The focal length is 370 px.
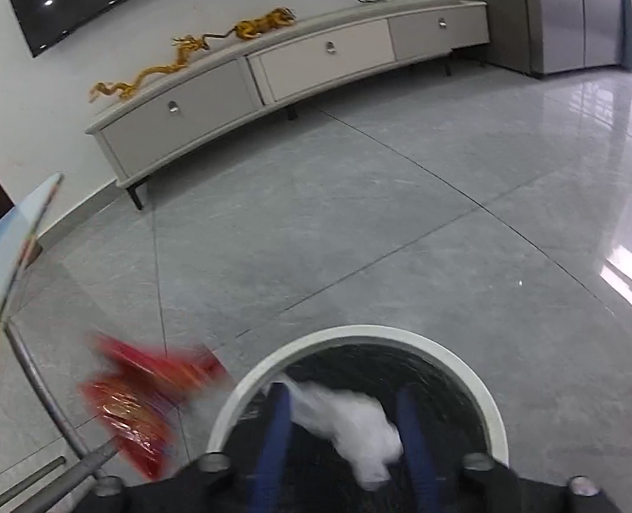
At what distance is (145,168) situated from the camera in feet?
4.158

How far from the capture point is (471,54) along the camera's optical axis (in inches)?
65.34

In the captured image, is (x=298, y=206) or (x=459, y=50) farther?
(x=459, y=50)

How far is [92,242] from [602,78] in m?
2.596

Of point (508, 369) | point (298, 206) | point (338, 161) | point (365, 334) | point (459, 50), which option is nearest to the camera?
point (365, 334)

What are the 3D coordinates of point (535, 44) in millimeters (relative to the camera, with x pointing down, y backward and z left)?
(-1035, -1256, -973)

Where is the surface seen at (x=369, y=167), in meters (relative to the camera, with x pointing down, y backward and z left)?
(-0.270, -1.063, -0.155)

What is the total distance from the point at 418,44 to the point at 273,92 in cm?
68.8

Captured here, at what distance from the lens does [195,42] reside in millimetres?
1223

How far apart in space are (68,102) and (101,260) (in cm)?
74.6

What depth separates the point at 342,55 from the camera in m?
1.324

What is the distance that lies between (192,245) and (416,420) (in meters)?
1.015

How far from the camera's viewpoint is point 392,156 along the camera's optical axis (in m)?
1.080

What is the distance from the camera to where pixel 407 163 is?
1.029 m

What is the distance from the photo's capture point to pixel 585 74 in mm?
1395

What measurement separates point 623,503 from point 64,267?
181.1 centimetres

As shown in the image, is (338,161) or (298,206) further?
(338,161)

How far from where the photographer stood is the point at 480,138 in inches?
41.46

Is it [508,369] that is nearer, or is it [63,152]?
[508,369]

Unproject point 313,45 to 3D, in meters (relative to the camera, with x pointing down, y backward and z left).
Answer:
(-0.834, -1.261, 0.025)

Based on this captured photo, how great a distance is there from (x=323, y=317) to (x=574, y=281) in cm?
51.6

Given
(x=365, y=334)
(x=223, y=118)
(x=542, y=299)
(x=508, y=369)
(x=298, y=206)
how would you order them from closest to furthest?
(x=365, y=334), (x=508, y=369), (x=542, y=299), (x=298, y=206), (x=223, y=118)

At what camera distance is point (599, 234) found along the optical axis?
2.140ft
